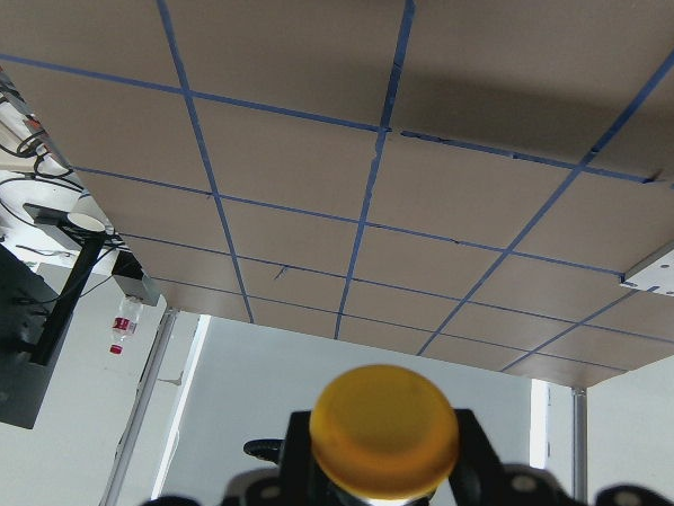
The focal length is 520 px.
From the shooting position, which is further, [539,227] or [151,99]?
[539,227]

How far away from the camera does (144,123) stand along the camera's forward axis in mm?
703

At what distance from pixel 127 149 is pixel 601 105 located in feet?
2.04

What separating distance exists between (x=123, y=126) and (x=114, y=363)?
186.0 cm

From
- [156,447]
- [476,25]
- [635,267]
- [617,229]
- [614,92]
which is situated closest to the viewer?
[476,25]

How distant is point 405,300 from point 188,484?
1322 mm

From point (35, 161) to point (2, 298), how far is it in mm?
373

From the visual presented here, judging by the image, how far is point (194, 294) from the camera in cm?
135.2

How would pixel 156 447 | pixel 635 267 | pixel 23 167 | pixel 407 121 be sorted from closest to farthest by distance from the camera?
1. pixel 407 121
2. pixel 635 267
3. pixel 23 167
4. pixel 156 447

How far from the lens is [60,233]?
125.5cm

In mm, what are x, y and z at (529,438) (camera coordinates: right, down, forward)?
(700, 678, 1902)

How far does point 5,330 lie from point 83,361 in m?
1.25

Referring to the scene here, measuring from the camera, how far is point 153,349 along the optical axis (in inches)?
59.08

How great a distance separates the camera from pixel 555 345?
1.22 m

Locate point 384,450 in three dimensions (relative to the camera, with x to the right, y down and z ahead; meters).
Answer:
(0.013, 0.052, 0.138)

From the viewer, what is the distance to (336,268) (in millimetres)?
1036

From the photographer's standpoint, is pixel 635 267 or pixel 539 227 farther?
pixel 635 267

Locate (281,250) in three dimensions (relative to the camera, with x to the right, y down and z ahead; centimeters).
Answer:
(-10.7, -0.4, 100.4)

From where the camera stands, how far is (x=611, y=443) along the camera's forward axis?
6.685 feet

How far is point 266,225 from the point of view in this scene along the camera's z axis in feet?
3.01

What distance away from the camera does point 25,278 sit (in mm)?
1229

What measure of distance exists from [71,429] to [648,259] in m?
2.27

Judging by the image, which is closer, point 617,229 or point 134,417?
point 617,229
